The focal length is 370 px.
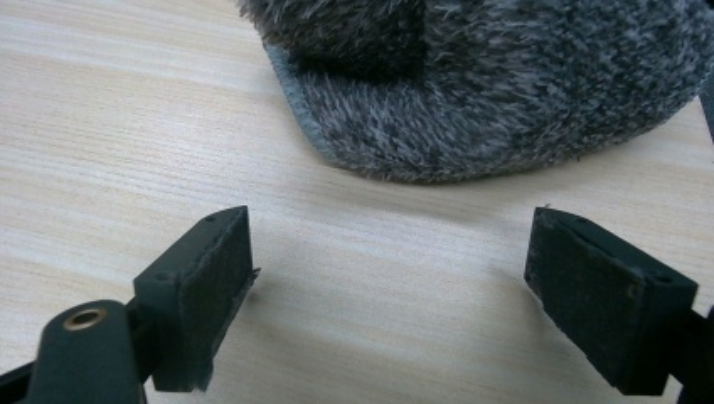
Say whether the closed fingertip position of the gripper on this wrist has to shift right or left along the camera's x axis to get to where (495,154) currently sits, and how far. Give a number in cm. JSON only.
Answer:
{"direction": "right", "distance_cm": 3.0}

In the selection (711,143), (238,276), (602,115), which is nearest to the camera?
(238,276)

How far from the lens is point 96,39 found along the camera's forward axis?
16.1cm

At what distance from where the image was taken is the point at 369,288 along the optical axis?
0.341ft

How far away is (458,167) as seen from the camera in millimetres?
107

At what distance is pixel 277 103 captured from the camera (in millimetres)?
140

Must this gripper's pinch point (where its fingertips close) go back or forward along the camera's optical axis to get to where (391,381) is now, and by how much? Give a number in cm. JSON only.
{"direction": "back", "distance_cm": 2.1}

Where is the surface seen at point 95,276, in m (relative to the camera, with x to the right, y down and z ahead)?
(-0.077, 0.022, 0.107)

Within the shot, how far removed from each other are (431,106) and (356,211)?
0.04 m

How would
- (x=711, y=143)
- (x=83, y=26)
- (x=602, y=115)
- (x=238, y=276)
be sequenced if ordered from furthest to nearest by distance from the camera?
1. (x=83, y=26)
2. (x=711, y=143)
3. (x=602, y=115)
4. (x=238, y=276)

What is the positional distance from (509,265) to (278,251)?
0.07 meters

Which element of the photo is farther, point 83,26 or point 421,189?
point 83,26

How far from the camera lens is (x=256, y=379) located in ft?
0.30

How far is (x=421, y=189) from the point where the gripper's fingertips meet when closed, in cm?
1.8

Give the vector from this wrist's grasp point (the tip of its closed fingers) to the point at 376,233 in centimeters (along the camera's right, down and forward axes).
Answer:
(-0.3, 0.3, 0.0)

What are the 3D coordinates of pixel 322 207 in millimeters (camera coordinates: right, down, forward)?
(-11, 2, 117)

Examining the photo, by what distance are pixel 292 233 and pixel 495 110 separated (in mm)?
68

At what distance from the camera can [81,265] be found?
10.9 cm

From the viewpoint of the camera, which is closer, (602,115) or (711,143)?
(602,115)

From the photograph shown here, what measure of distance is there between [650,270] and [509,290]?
4.5 centimetres

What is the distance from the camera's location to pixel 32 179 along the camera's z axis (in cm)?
12.4

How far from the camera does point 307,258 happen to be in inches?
4.27

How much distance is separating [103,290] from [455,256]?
10.3cm

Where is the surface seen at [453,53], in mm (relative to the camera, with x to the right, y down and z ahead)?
(27, -41, 99)

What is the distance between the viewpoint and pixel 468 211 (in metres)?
0.12

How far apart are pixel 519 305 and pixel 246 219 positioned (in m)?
0.08

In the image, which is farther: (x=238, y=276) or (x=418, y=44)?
(x=418, y=44)
